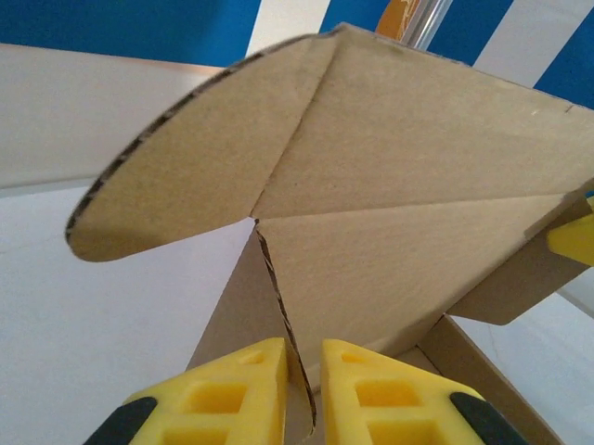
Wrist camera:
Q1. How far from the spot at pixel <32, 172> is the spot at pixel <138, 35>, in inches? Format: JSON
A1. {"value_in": 7.0}

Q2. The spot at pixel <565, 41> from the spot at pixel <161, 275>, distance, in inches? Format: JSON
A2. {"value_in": 27.4}

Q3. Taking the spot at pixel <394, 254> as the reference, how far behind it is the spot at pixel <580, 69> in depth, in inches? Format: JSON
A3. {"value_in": 16.2}

